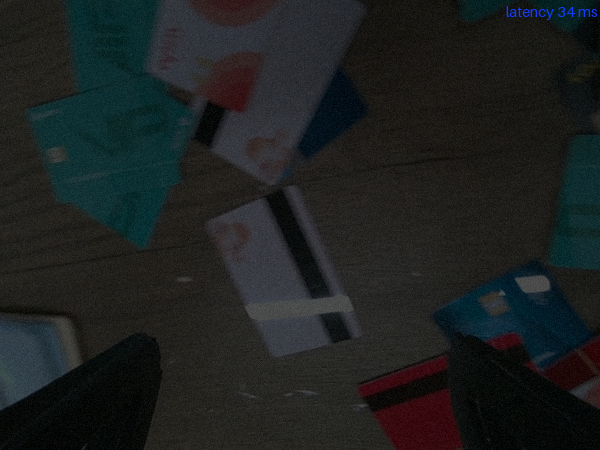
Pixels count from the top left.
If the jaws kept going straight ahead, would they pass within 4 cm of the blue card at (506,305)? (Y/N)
N
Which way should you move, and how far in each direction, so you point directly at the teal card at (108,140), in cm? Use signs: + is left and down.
[+10.4, -3.0]
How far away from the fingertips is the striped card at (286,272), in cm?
9.5
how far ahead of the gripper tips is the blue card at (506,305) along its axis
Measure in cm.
6.4
